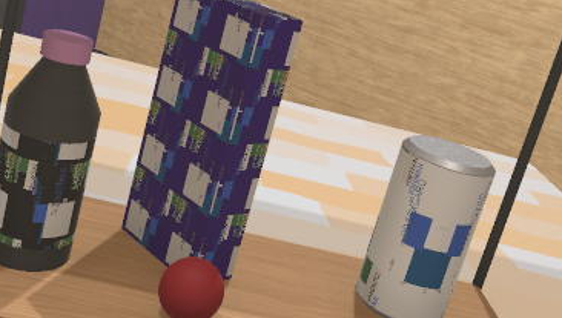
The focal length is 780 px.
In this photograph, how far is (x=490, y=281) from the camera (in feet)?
2.266

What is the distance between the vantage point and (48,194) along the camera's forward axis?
1.540 ft

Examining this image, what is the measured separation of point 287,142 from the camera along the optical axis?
0.924m

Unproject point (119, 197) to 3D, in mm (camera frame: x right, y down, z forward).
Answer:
(-133, 31, 642)

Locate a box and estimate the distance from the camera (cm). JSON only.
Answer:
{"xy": [209, 125], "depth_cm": 50.3}

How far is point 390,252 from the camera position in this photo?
54.6 centimetres

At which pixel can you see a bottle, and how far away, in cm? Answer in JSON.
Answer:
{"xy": [43, 159], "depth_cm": 46.0}

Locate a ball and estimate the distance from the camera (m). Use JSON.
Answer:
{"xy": [191, 291], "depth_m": 0.458}

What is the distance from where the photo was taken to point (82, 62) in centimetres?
46.2

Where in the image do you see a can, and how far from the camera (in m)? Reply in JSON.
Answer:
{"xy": [424, 229], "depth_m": 0.531}

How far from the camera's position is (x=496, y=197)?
94.3 cm

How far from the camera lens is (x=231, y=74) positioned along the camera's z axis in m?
0.487

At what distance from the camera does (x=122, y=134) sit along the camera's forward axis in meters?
0.789

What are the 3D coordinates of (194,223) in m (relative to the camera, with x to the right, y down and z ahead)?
(-0.057, 0.042, 0.517)

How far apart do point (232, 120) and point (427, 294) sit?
184 mm
